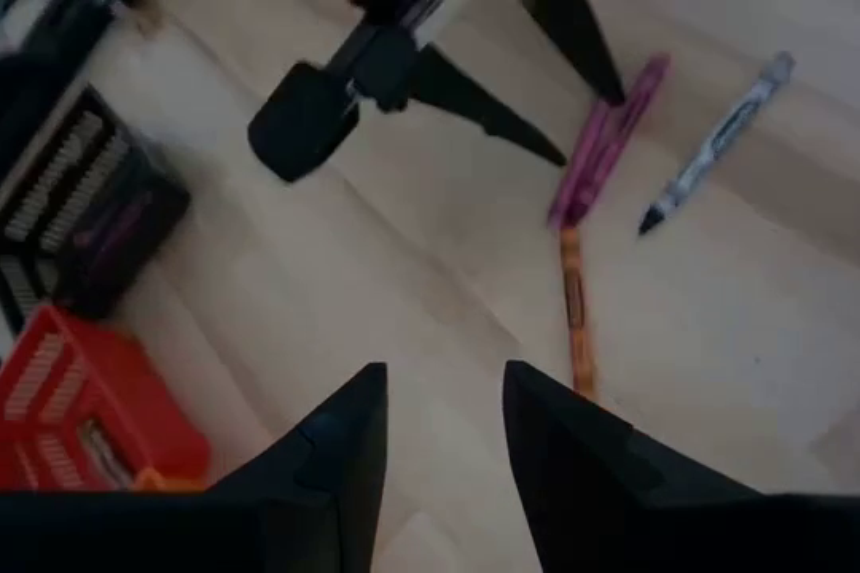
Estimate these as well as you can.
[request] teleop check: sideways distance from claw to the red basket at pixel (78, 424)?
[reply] Left: 24.0 centimetres.
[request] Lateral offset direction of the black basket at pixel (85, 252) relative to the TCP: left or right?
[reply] Left.
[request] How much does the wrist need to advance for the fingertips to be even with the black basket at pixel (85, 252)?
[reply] 23.0 centimetres.
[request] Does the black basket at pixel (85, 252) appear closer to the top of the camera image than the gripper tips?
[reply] Yes.
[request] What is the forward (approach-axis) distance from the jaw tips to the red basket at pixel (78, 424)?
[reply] 21.7 centimetres.
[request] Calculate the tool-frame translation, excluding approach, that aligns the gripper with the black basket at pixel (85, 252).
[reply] Left: 21.6 centimetres; down: 4.1 centimetres.
